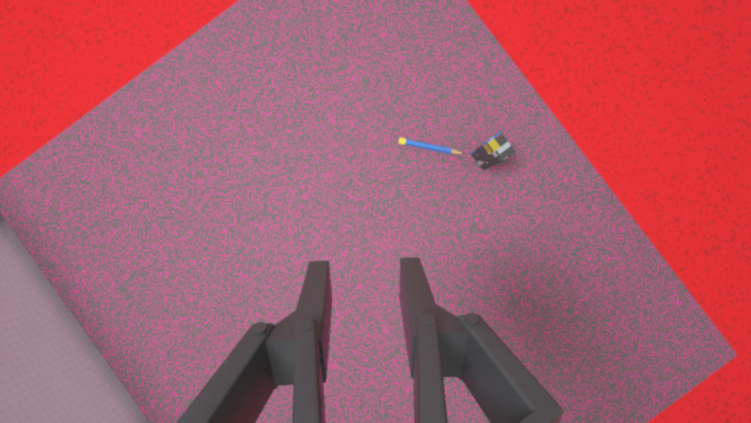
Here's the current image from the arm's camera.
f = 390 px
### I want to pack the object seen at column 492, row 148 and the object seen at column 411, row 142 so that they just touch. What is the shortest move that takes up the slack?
7 millimetres

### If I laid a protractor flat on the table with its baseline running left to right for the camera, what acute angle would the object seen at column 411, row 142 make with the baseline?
12°

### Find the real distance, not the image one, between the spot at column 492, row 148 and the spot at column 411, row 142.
110 millimetres

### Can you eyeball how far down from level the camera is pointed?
89°

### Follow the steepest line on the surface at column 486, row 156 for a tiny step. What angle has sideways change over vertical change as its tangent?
0°

